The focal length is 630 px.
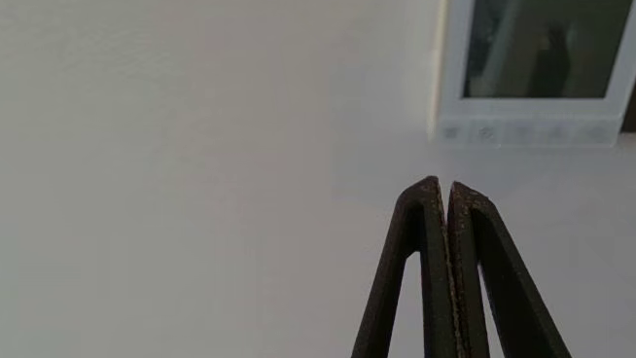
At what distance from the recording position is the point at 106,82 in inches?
11.13

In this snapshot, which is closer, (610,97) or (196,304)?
(610,97)

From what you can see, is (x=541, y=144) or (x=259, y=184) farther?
(x=259, y=184)

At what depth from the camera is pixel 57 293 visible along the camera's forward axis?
35.3cm

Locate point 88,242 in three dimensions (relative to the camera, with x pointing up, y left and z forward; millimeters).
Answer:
(-33, 115, 334)

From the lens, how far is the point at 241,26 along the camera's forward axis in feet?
0.88

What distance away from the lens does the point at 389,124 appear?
29.7 cm

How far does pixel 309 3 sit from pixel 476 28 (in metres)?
0.07

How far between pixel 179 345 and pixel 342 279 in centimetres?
10.9

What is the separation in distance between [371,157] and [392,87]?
1.50 inches

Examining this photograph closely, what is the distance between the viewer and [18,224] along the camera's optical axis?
1.066 ft

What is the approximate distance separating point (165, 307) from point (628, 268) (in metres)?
0.27

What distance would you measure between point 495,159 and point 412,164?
4.2cm

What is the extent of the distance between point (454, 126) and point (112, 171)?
160 mm

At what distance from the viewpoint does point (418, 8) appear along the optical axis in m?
0.27

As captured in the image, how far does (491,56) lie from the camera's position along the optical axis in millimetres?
263

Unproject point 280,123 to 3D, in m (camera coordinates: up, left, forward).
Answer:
(0.025, 0.016, 0.295)

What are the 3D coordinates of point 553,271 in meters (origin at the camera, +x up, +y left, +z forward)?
(-0.054, -0.137, 0.351)

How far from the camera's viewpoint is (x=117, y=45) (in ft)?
0.90

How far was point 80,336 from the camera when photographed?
0.37 m

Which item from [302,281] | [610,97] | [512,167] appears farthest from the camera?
[302,281]

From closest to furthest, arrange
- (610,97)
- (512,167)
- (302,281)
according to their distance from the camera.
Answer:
1. (610,97)
2. (512,167)
3. (302,281)
